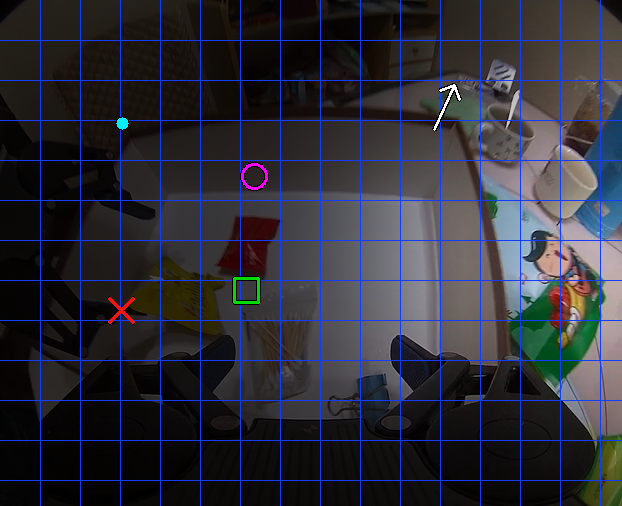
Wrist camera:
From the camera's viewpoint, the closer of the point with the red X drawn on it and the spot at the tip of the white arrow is the point with the red X drawn on it.
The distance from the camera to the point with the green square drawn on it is 278 millimeters.
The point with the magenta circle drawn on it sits 306 millimeters from the camera.
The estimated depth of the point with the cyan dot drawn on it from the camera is 663 millimeters.
